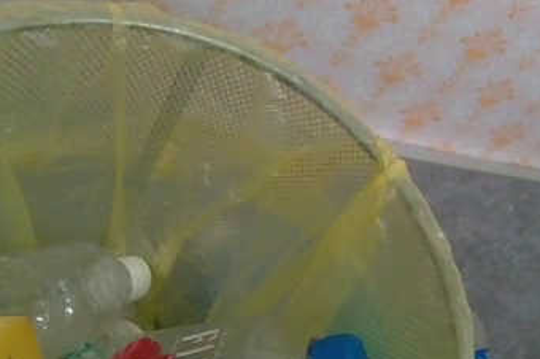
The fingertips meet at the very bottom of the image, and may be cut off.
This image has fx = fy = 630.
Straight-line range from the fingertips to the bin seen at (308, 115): 9 inches.
